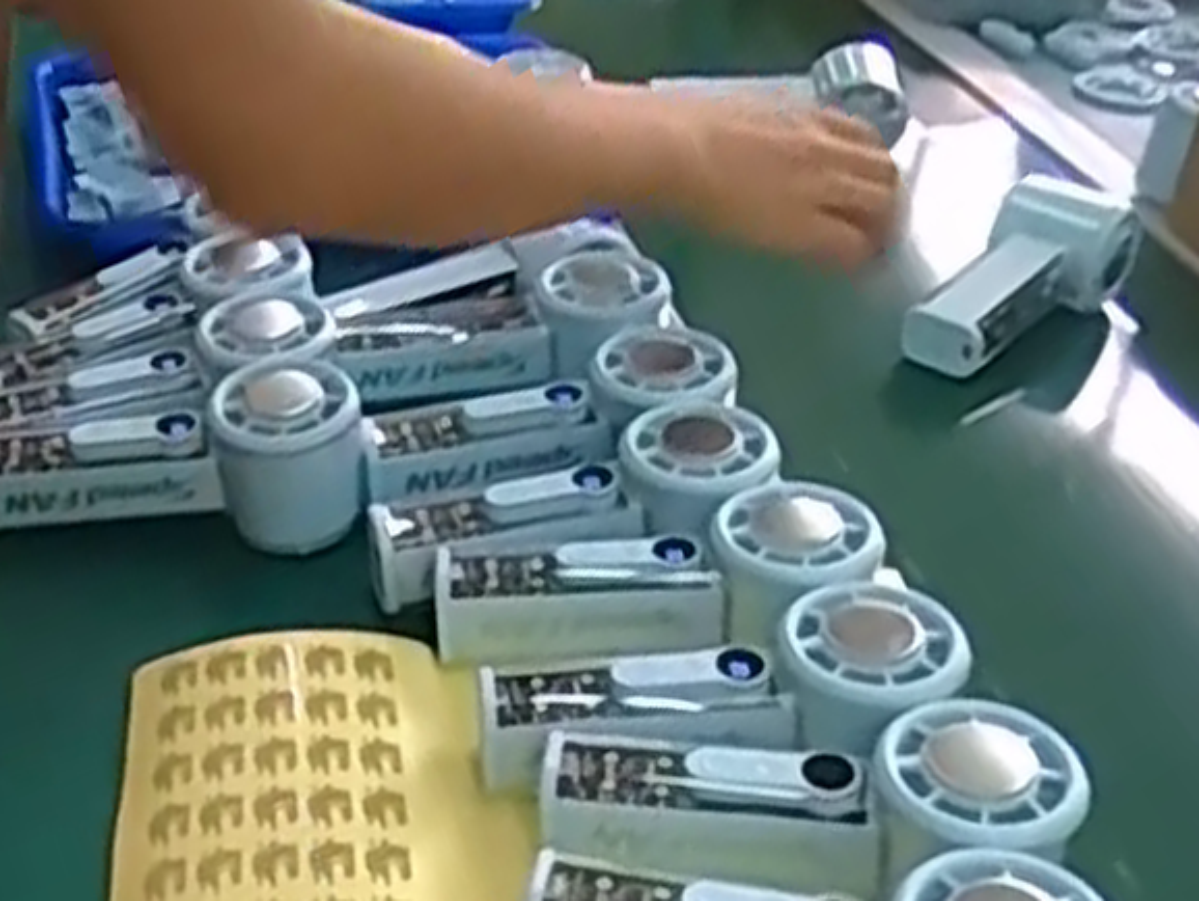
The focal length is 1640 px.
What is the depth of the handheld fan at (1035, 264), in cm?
81.2
